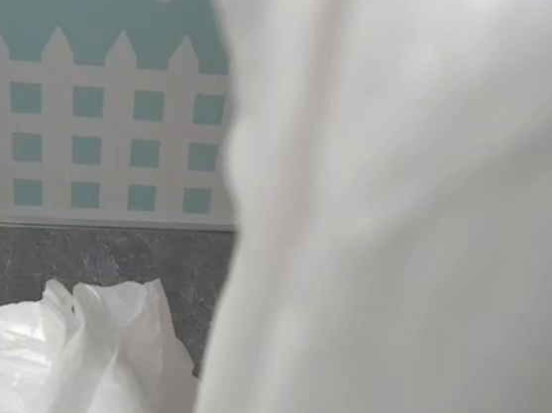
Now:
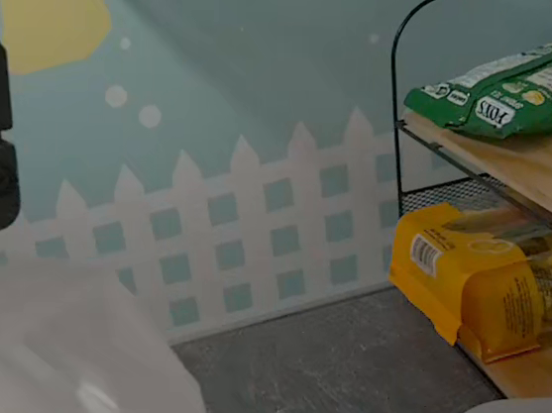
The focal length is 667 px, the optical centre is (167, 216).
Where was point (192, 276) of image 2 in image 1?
[159, 167]
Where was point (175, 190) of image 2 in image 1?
[168, 75]
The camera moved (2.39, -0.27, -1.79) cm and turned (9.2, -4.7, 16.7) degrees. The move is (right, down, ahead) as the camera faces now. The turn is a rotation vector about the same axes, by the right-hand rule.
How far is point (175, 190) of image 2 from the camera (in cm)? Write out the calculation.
Same point in image 1: (168, 75)
Lens distortion: small, but non-square pixels can throw off triangulation
Depth ≈ 67.9 cm
